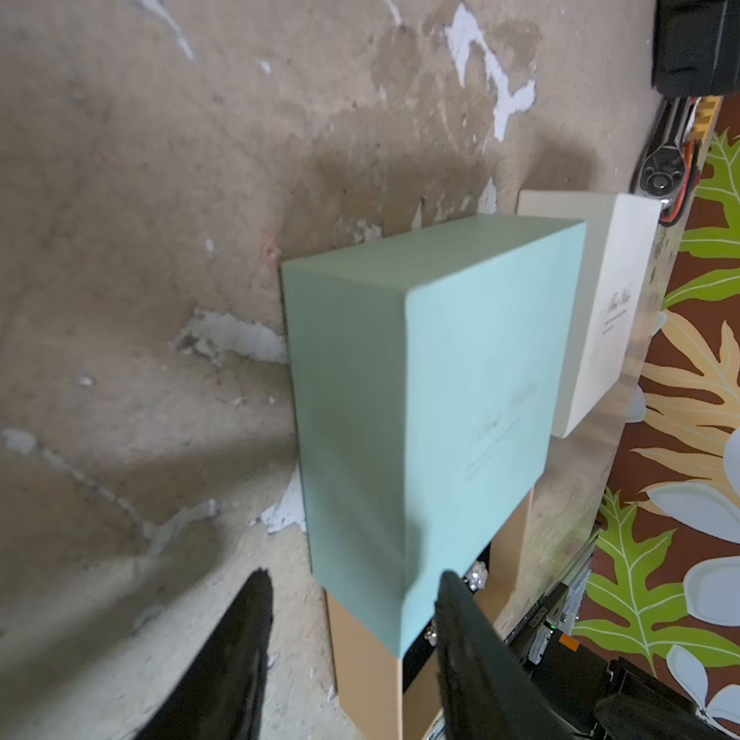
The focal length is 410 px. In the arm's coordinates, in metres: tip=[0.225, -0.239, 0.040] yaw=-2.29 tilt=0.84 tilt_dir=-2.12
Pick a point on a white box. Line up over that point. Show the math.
White box: at (620, 217)
Going straight down, the gripper lands at: (279, 534)
Gap right in the image ≈ 0.132 m
Gap up in the image ≈ 0.076 m
Image right, in the arm's axes = (cos(yaw), sin(yaw)) = (cos(-2.29), sin(-2.29)) = (-0.659, -0.752)
Image up, in the arm's axes = (-sin(yaw), cos(yaw)) = (0.752, -0.659)
Move = gap right · image right + gap up · image up = 0.132 · (-0.659, -0.752) + 0.076 · (0.752, -0.659) = (-0.030, -0.149) m
Target = tip + move = (0.225, -0.239) + (-0.030, -0.149) = (0.195, -0.388) m
Length of the move = √((-0.030)² + (-0.149)²) = 0.152 m
Lined up already (within 0.02 m)? 0.152 ≥ 0.02, so no
